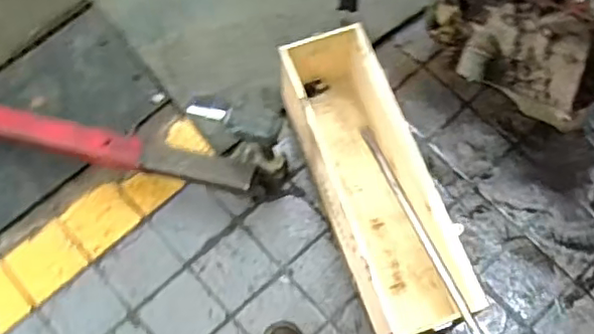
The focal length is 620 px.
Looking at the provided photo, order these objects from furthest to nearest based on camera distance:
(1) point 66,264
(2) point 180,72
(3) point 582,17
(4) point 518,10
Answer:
(2) point 180,72, (1) point 66,264, (4) point 518,10, (3) point 582,17

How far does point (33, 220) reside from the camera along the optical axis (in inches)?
59.80

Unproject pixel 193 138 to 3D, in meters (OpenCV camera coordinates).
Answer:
(-0.253, -0.070, 1.523)

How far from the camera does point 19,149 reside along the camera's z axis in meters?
1.586

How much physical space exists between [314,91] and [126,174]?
20.16 inches

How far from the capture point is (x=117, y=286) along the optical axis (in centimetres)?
140.1

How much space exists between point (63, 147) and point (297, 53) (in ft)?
1.871

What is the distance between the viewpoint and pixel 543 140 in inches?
59.56

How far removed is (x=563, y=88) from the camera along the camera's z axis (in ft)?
4.267

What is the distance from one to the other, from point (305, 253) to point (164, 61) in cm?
61.5

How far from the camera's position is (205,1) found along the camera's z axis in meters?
1.706

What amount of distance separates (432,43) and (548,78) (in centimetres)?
33.9

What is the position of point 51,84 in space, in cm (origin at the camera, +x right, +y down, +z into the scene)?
(-64.4, -21.8, 164.4)

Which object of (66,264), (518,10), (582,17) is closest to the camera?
(582,17)

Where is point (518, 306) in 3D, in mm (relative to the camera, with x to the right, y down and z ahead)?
(495, 311, 1359)

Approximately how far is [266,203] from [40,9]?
3.251 ft

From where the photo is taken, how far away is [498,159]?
4.873ft

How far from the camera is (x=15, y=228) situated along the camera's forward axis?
60.13 inches

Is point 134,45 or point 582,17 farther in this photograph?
point 134,45

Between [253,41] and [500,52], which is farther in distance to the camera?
[253,41]

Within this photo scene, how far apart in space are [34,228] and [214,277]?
467 mm

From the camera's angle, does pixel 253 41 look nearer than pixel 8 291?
No

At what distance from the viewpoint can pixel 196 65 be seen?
5.234 ft
